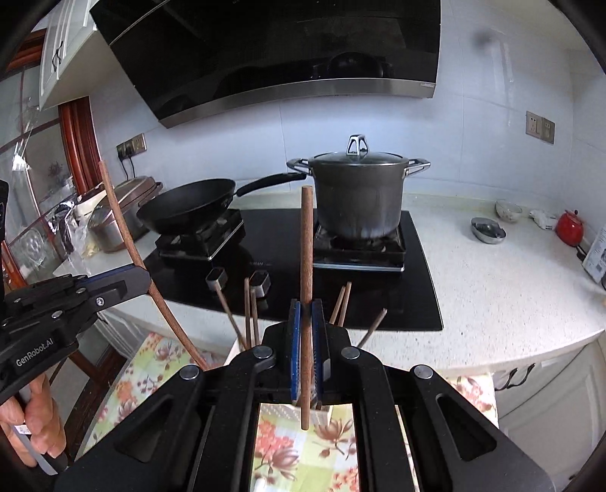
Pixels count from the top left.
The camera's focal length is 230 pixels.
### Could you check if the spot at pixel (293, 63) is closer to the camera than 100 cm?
yes

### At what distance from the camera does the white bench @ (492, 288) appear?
about 37.9 cm

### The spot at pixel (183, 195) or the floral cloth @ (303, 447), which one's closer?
the floral cloth @ (303, 447)

